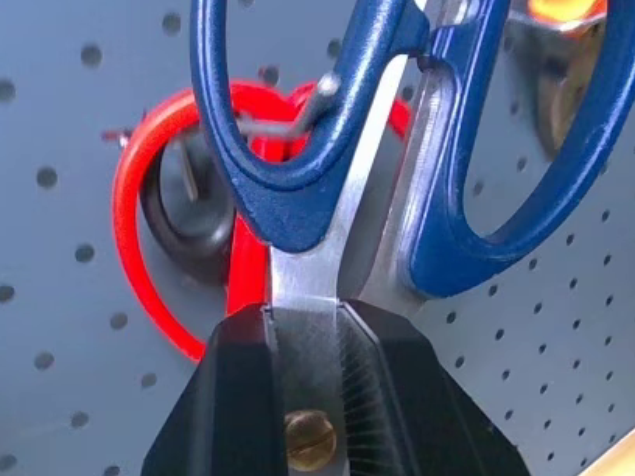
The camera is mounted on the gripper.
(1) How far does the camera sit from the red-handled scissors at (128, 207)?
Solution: 151mm
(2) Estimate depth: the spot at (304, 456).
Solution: 99mm
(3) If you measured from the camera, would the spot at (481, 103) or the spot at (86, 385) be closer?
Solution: The spot at (481, 103)
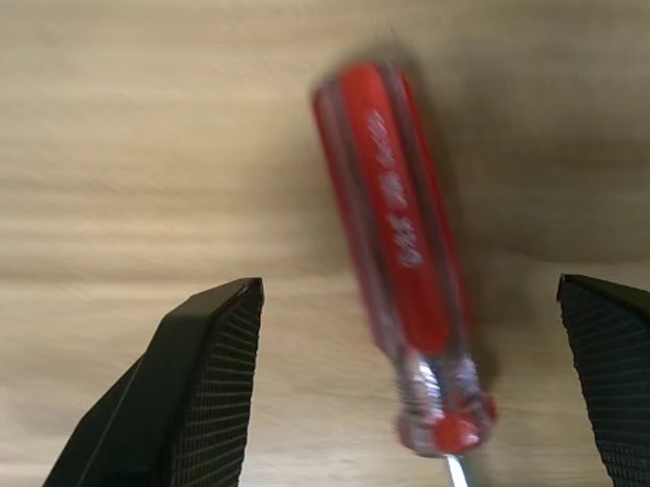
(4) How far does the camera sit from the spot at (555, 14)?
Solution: 130mm
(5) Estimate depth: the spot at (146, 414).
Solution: 64mm
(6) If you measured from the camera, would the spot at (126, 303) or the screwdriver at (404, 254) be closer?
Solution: The screwdriver at (404, 254)
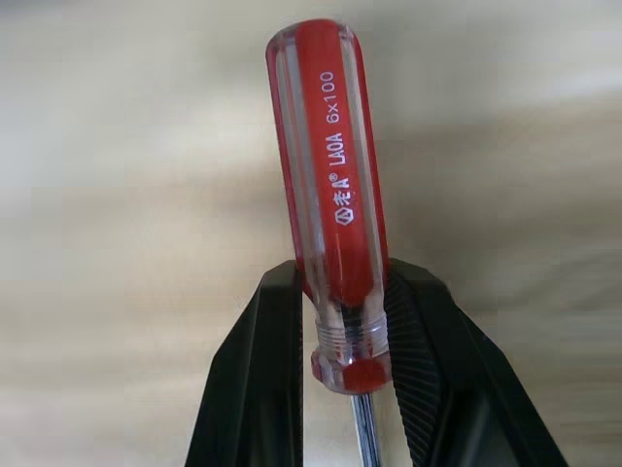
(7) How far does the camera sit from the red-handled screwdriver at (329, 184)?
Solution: 84mm
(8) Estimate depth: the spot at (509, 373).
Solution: 62mm
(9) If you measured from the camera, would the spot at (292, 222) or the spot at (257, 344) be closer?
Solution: The spot at (257, 344)
